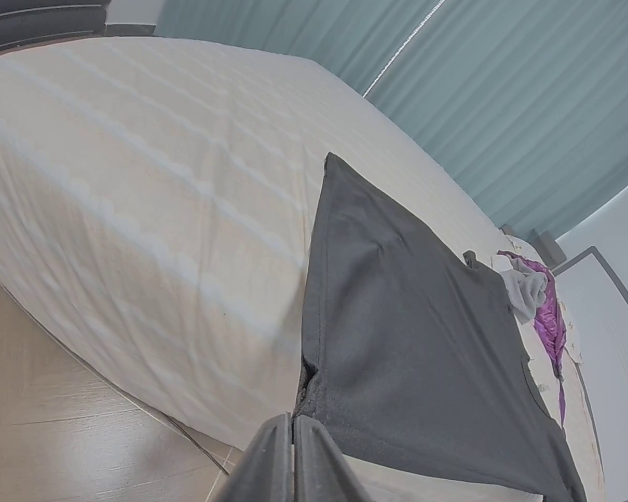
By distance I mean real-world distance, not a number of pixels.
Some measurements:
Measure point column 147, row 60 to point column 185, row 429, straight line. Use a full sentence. The estimated distance from point column 185, row 429 to point column 147, row 60 is 64 cm.
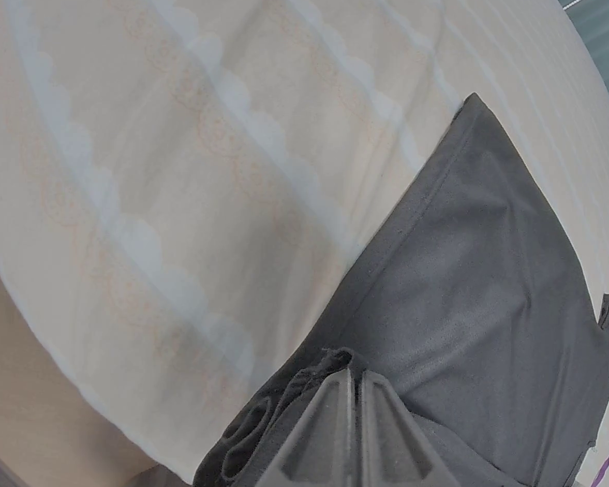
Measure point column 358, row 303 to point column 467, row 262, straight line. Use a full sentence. The estimated distance from point column 467, row 262 to point column 358, row 303 is 8 cm.
